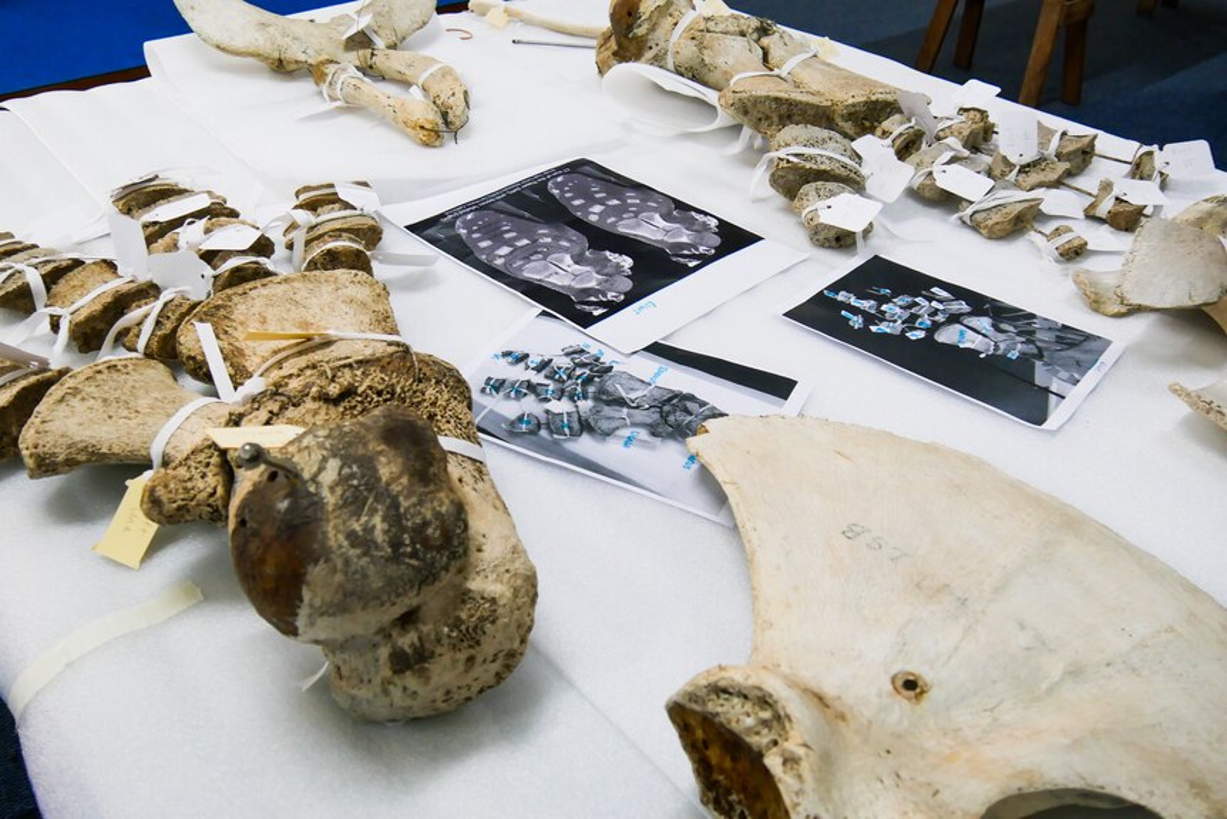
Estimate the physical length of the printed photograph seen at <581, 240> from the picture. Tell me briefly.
It measures roughly 29.6 centimetres.
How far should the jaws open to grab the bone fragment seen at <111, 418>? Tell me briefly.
6.2 centimetres, roughly.
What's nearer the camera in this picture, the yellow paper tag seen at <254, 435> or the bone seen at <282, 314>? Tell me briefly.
The yellow paper tag, I think.
